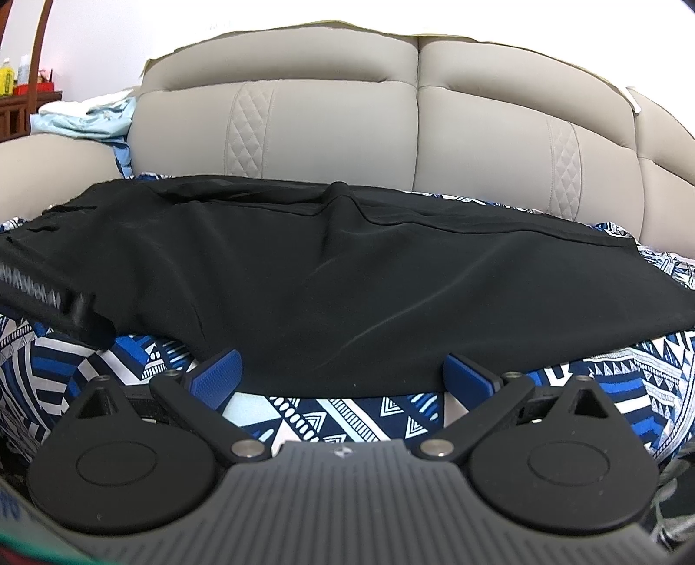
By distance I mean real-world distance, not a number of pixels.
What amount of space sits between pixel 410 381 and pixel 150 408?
0.112 metres

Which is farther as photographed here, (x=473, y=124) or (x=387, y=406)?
(x=473, y=124)

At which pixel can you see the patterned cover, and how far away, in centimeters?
[348, 417], 13.0 centimeters

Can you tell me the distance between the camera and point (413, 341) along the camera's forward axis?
16.3 cm

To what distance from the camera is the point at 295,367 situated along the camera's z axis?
15.1cm

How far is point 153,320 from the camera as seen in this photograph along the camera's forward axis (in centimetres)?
15.8

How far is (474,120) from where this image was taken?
542 millimetres

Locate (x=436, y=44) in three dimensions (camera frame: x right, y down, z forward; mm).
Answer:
(188, -497, 536)

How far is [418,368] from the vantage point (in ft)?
0.493

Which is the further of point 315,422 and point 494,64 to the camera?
point 494,64

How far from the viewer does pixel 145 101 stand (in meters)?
0.594

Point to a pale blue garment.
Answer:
(87, 124)

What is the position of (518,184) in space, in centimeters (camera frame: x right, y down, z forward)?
(33.2, -18.3, 54.9)

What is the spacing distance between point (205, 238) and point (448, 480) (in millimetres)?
226

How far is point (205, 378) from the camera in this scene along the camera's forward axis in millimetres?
99

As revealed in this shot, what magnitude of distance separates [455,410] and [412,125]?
1.838ft

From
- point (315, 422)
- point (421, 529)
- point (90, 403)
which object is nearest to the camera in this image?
point (421, 529)

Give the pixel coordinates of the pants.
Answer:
[348,278]

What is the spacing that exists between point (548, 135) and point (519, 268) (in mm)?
517

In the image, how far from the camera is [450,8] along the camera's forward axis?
1.681ft
